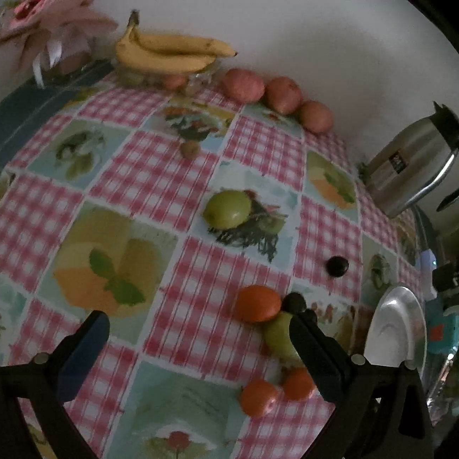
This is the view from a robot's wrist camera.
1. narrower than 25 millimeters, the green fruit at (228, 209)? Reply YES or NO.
NO
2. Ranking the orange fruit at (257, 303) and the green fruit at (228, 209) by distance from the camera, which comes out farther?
green fruit
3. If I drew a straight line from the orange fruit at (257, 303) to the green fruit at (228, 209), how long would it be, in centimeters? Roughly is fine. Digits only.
9
